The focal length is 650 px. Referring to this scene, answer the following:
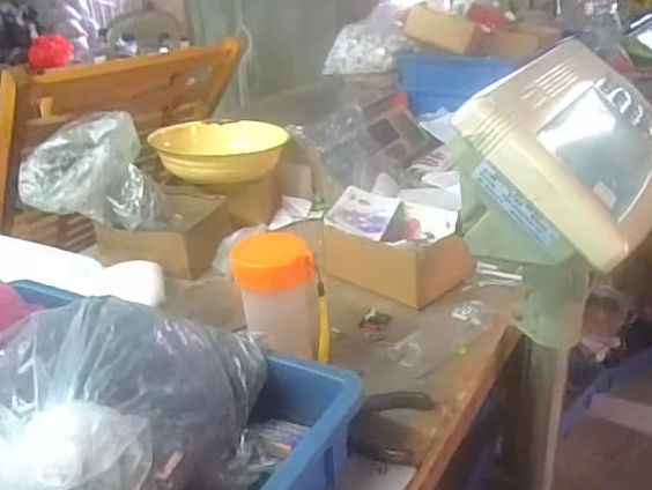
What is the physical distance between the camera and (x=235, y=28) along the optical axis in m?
1.48

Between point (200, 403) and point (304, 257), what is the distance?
196 millimetres

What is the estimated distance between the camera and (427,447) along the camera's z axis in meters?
0.54

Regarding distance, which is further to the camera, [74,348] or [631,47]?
[631,47]

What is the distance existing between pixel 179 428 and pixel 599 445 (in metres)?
1.26

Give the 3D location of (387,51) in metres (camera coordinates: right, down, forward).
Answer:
(0.136, -0.425, 1.432)

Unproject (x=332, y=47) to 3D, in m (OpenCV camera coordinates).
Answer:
(0.014, -0.435, 1.442)

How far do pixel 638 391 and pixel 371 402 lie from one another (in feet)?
3.98

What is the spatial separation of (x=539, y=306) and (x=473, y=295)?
0.460 feet

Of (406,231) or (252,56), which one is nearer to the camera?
(406,231)

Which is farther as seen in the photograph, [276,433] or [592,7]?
[592,7]

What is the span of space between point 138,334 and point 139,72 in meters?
0.85

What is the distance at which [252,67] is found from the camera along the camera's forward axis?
4.928 ft

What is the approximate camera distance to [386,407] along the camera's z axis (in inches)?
23.05

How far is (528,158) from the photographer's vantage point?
0.46m

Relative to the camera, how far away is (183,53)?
1219 millimetres

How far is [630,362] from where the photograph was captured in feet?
5.05

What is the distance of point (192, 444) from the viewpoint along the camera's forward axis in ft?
1.36

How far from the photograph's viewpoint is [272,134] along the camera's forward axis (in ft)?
3.43

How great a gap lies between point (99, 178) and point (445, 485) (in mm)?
659

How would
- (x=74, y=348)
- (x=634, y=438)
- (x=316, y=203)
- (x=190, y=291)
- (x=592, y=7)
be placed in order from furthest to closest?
(x=592, y=7) > (x=634, y=438) > (x=316, y=203) > (x=190, y=291) > (x=74, y=348)

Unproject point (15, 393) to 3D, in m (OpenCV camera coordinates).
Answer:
(-0.197, 0.094, 0.415)

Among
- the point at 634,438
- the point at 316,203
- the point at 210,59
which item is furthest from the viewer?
the point at 634,438
